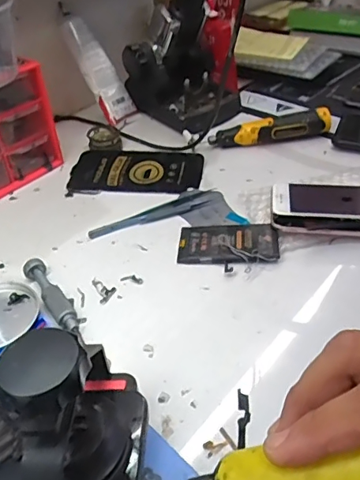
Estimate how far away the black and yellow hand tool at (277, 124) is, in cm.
56.7
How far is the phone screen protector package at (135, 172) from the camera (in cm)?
54.2
